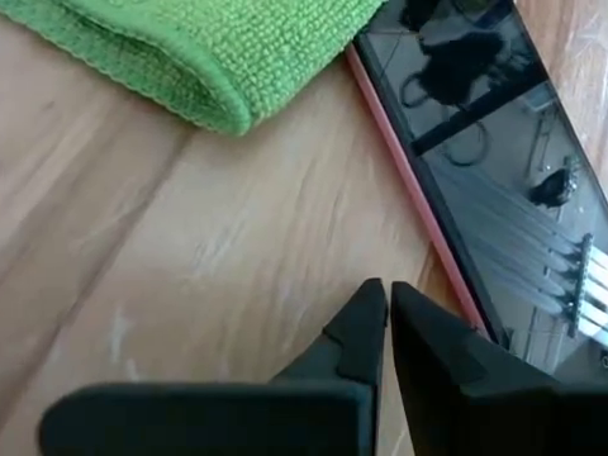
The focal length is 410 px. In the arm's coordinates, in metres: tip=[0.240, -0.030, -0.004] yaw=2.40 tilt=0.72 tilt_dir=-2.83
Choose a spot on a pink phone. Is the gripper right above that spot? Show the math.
Pink phone: pixel (555, 297)
Spot straight below the gripper: (382, 304)
Error right in the picture ≈ 0.058 m
Error up in the picture ≈ 0.003 m
Picture right, in the arm's axes = (cos(yaw), sin(yaw)) = (cos(2.40), sin(2.40)) = (-0.737, 0.675)
Picture up, in the arm's axes = (-sin(yaw), cos(yaw)) = (-0.675, -0.737)
Move = error right × picture right + error up × picture up = 0.058 × (-0.737, 0.675) + 0.003 × (-0.675, -0.737) = (-0.045, 0.037) m
New position = tip + move = (0.240, -0.030) + (-0.045, 0.037) = (0.195, 0.007) m
Length of the move = √((-0.045)² + 0.037²) = 0.058 m
Lined up (within 0.02 m)? 0.058 ≥ 0.02, so no
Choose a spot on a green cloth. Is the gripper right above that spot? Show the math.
Green cloth: pixel (219, 57)
Spot straight below the gripper: (382, 304)
Error right in the picture ≈ -0.050 m
Error up in the picture ≈ 0.048 m
Picture right, in the arm's axes = (cos(yaw), sin(yaw)) = (cos(2.40), sin(2.40)) = (-0.737, 0.675)
Picture up, in the arm's axes = (-sin(yaw), cos(yaw)) = (-0.675, -0.737)
Move = error right × picture right + error up × picture up = -0.050 × (-0.737, 0.675) + 0.048 × (-0.675, -0.737) = (0.004, -0.069) m
New position = tip + move = (0.240, -0.030) + (0.004, -0.069) = (0.244, -0.099) m
Length of the move = √(0.004² + (-0.069)²) = 0.069 m
Lined up (within 0.02 m)? 0.069 ≥ 0.02, so no
